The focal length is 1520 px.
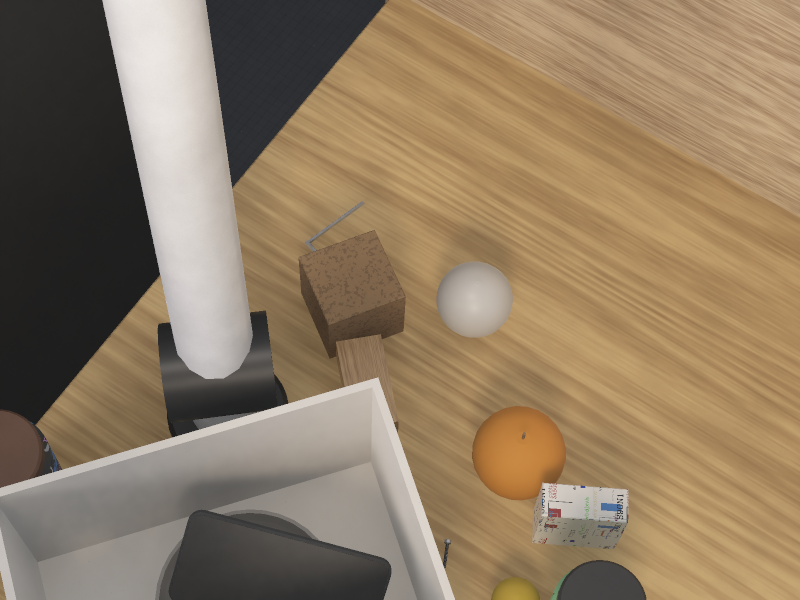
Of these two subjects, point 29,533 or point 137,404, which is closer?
point 29,533

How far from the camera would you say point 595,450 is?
130.5 cm

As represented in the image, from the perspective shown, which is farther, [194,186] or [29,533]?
[29,533]

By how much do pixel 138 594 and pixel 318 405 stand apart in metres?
0.242

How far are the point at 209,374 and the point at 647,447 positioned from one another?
0.397 meters

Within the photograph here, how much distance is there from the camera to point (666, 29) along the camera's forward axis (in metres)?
1.307

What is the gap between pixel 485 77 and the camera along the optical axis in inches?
57.77

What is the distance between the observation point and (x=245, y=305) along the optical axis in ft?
3.679

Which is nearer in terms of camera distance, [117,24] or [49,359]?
[117,24]

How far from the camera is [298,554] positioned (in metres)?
1.162

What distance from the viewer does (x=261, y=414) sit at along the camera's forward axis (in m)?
1.131

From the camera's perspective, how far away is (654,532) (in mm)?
1275

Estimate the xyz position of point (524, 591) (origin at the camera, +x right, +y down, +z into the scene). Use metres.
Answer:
(0.099, 0.232, 1.211)

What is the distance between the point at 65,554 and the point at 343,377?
272 mm

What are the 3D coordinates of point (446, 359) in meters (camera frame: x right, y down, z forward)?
(0.041, 0.052, 1.339)

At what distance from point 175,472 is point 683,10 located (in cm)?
56.6

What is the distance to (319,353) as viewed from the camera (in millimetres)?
1338
